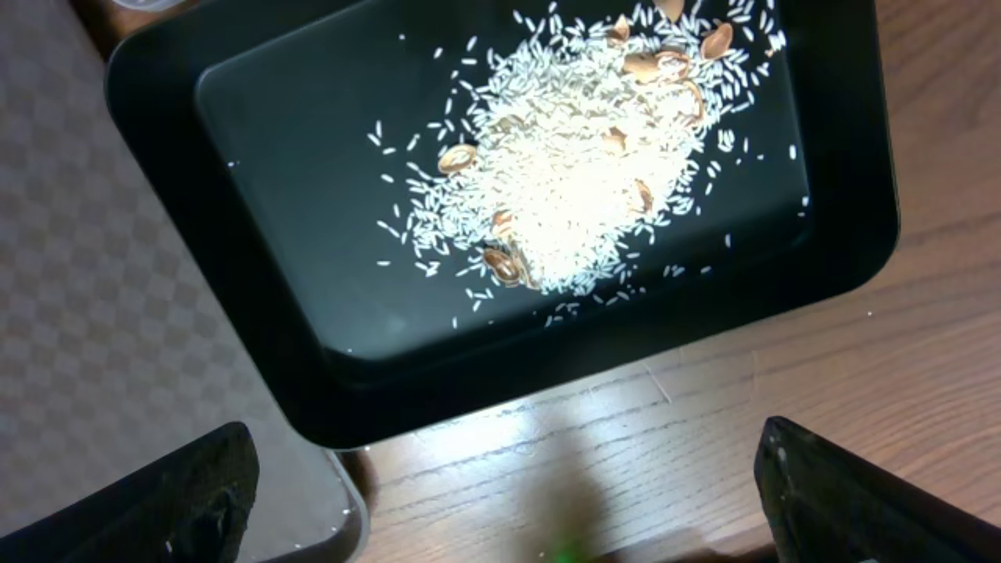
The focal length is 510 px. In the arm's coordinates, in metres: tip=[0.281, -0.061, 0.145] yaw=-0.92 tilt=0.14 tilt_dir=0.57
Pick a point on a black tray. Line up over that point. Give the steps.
Black tray: pixel (247, 68)
Going straight down, the gripper lands at: (493, 260)
Gap right in the picture ~ -0.106 m
Gap up in the picture ~ 0.086 m
Picture right, in the arm's axes = (cos(yaw), sin(yaw)) = (cos(-0.92), sin(-0.92)) = (0.606, -0.796)
Picture up, in the arm's axes = (-sin(yaw), cos(yaw)) = (0.796, 0.606)
Move = gap right * picture right + gap up * picture up = -0.106 * (0.606, -0.796) + 0.086 * (0.796, 0.606) = (0.004, 0.136) m
Goal = tip + move = (0.281, -0.061) + (0.004, 0.136) = (0.285, 0.075) m
Distance to move = sqrt(0.004**2 + 0.136**2) = 0.136 m
Already lined up (within 0.02 m)? 0.136 >= 0.02, so no
